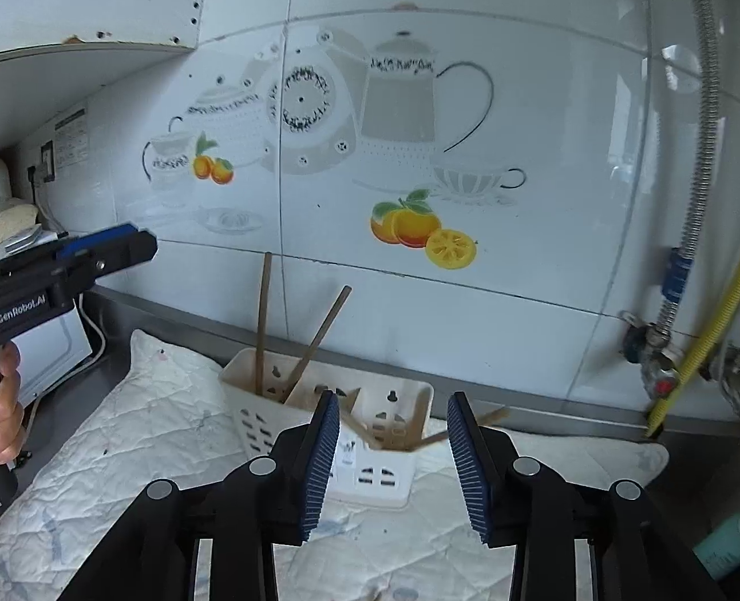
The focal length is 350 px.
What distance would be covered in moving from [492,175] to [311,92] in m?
0.180

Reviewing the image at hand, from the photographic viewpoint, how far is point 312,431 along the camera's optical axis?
0.317 feet

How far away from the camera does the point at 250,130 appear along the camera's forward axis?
318 mm

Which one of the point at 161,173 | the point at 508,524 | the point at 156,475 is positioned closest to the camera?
the point at 508,524

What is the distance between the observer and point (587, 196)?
246 mm

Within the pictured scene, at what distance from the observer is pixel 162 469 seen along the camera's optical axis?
34.4 centimetres

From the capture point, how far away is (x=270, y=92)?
29.4cm

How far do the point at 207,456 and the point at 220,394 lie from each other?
0.317 ft

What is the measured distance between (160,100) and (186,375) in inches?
15.11

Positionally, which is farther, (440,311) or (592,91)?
(440,311)

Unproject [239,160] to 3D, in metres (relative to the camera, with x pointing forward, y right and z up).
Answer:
(0.336, -0.140, 0.149)

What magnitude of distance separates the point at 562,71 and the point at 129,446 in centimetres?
63.1

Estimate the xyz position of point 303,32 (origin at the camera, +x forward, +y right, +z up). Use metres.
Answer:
(0.257, -0.067, 0.253)

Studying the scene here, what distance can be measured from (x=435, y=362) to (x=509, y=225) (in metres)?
0.164

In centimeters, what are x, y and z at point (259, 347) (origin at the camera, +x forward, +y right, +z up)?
(34.2, -11.2, -4.7)

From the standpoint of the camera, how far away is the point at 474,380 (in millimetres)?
360

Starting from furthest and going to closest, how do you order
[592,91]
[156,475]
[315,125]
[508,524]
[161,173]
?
[161,173], [156,475], [315,125], [592,91], [508,524]

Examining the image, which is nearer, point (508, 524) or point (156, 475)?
point (508, 524)

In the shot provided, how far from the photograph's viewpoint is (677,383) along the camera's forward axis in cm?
21.0

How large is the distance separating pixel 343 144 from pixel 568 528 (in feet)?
1.035

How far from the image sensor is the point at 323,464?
95 mm

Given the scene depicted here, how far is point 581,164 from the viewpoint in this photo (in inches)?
9.33

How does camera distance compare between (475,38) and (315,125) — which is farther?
(315,125)
